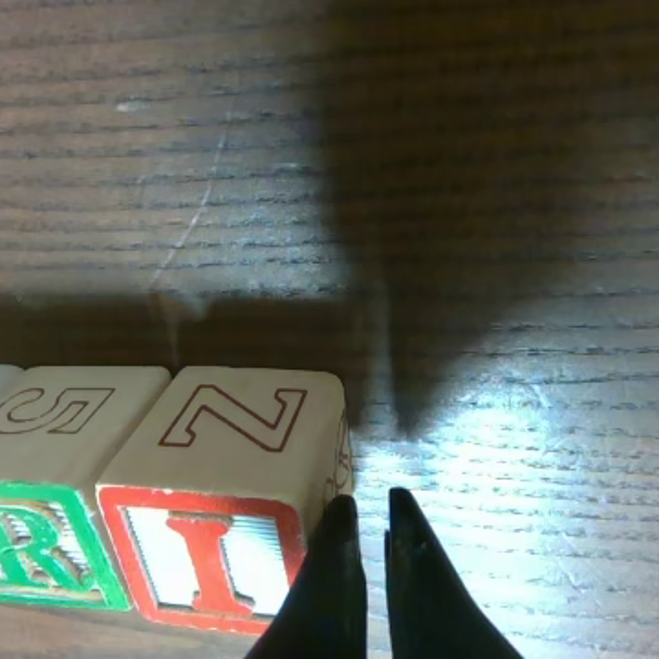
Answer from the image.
real length of the cube at (226, 475) (centimeters) = 4.4
